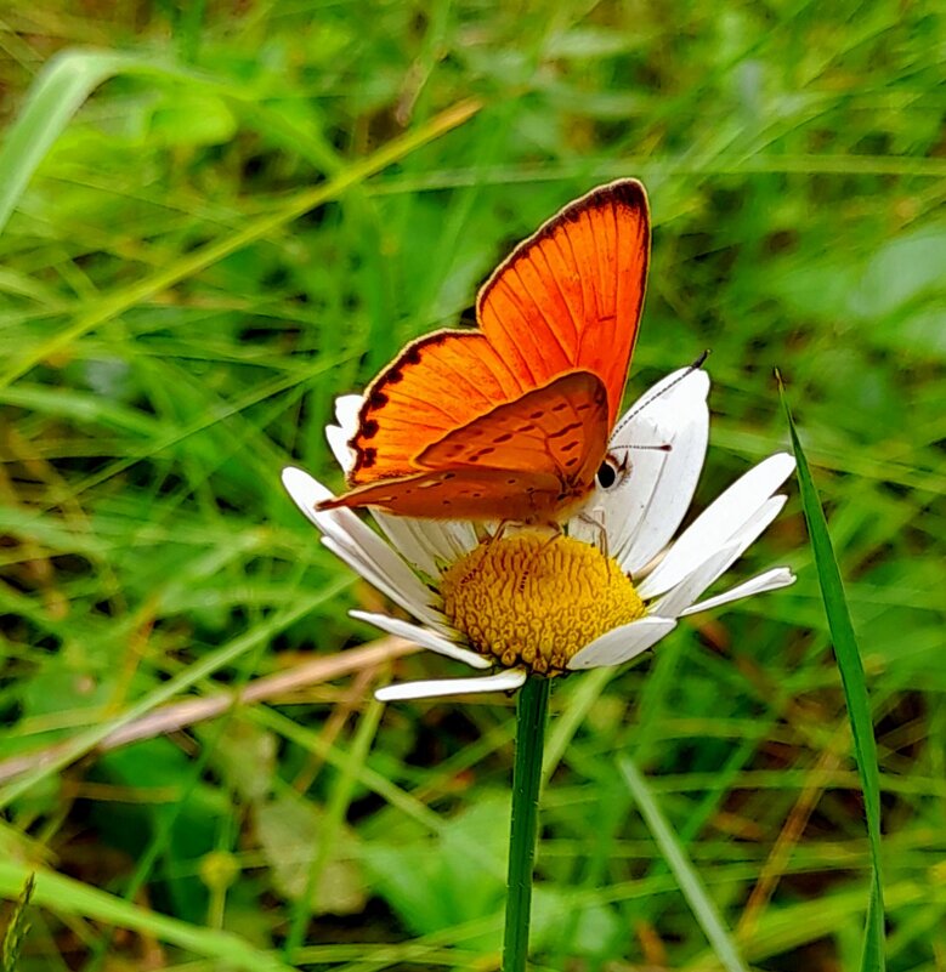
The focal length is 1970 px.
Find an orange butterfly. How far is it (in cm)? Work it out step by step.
Location: (515, 380)
Opposite edges: (406, 513), (646, 195)
Apparent size = √((646 - 406)² + (513 - 195)²) = 398 px
Physical size ≈ 2.8 cm
Depth = focal length × physical size / apparent size = 1970 × 2.8 / 398 = 13.9 cm
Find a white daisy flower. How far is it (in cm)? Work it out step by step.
Location: (571, 569)
Opposite edges: (352, 613), (782, 504)
Apparent size = √((782 - 352)² + (613 - 504)²) = 444 px
Physical size ≈ 3.3 cm
Depth = focal length × physical size / apparent size = 1970 × 3.3 / 444 = 14.6 cm
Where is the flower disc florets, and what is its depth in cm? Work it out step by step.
Location: (536, 598)
Opposite edges: (443, 601), (640, 598)
Apparent size = √((640 - 443)² + (601 - 598)²) = 197 px
Physical size ≈ 1.4 cm
Depth = focal length × physical size / apparent size = 1970 × 1.4 / 197 = 14.0 cm
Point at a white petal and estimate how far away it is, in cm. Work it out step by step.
Location: (655, 471)
Opposite edges: (618, 561), (691, 371)
Apparent size = √((691 - 618)² + (561 - 371)²) = 204 px
Physical size ≈ 1.7 cm
Depth = focal length × physical size / apparent size = 1970 × 1.7 / 204 = 16.4 cm
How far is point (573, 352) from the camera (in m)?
0.14
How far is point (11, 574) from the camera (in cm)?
21.5
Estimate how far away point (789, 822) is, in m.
0.20
